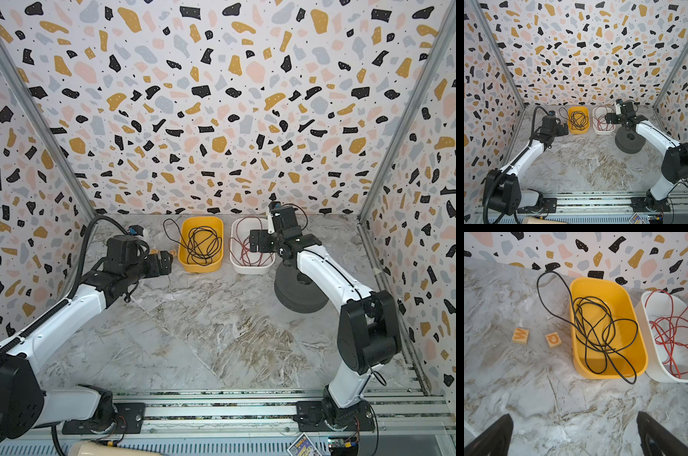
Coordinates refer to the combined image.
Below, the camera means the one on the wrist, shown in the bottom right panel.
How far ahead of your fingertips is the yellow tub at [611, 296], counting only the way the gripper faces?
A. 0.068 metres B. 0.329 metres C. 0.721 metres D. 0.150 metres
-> B
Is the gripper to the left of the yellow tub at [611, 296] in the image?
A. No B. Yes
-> B
